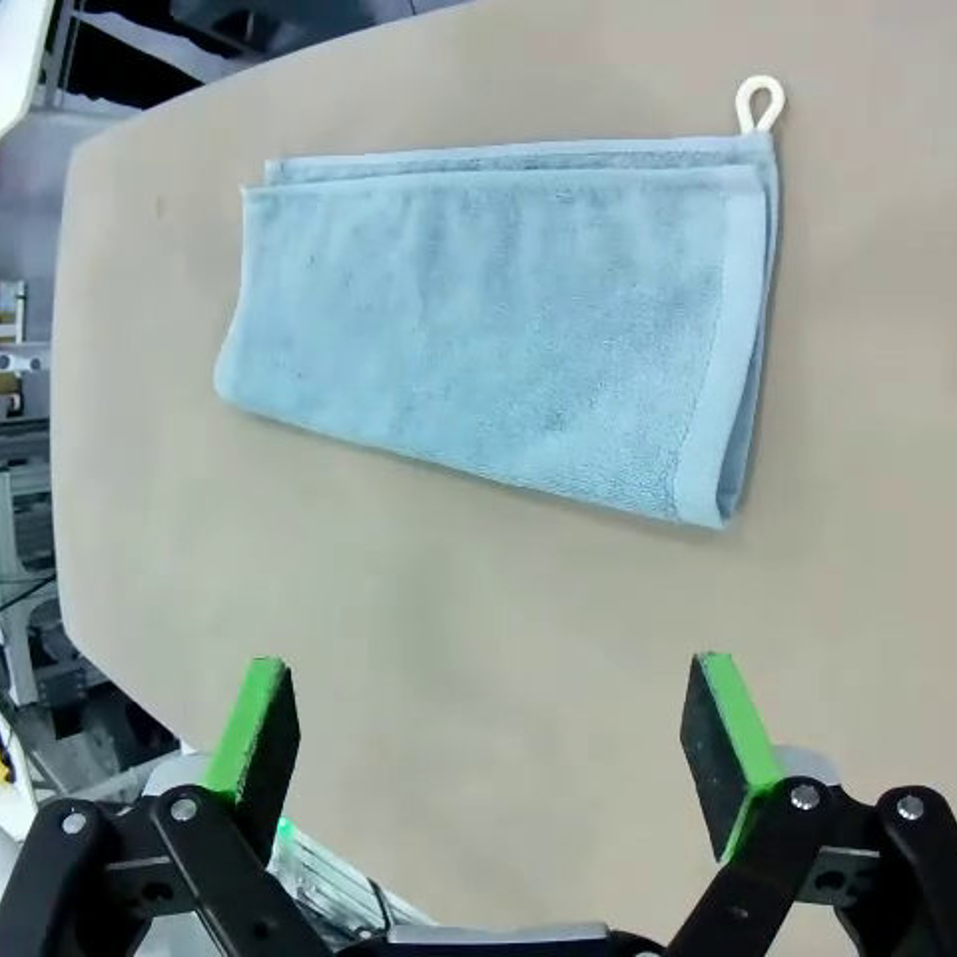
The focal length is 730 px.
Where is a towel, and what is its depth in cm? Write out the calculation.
Pixel: (511, 319)
Edge pixels: (473, 476), (520, 144)
Apparent size = sqrt((520 - 473)^2 + (476 - 144)^2) = 335 px
True size: about 17.7 cm
Distance from the camera = focal length * true size / apparent size = 730 * 17.7 / 335 = 38.6 cm
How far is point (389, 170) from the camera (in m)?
0.40
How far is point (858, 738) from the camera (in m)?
0.28
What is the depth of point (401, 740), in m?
0.45
